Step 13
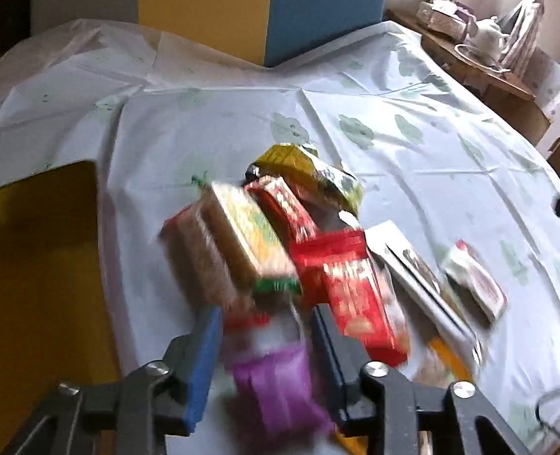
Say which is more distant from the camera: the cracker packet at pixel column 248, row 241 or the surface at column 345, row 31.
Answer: the surface at column 345, row 31
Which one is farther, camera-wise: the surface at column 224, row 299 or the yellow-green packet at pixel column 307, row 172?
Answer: the yellow-green packet at pixel column 307, row 172
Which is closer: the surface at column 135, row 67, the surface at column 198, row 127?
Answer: the surface at column 198, row 127
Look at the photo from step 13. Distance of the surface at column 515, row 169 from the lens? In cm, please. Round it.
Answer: ~42 cm
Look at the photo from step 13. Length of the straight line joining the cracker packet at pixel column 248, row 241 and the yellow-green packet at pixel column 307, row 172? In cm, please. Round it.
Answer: ~10 cm
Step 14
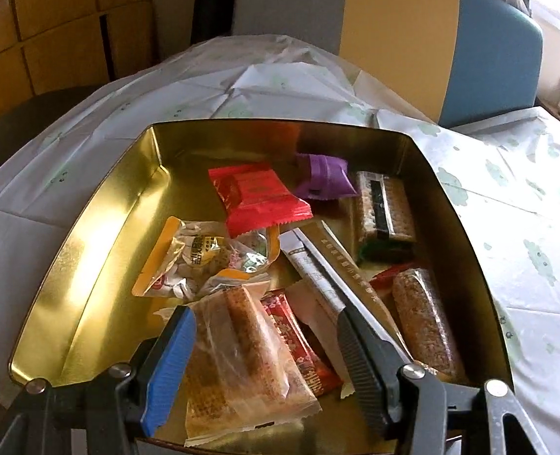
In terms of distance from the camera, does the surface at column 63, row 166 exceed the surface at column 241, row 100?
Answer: no
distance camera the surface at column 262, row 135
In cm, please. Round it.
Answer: ~30 cm
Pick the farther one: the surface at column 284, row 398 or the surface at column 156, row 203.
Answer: the surface at column 156, row 203
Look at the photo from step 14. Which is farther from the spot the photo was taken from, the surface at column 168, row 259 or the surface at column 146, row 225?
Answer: the surface at column 146, row 225
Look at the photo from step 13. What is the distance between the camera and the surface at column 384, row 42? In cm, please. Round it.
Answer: ~76 cm
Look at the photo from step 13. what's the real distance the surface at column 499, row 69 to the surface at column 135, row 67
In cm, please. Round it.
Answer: ~117 cm
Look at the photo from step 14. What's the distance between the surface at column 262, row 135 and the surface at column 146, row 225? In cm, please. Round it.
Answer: ~14 cm
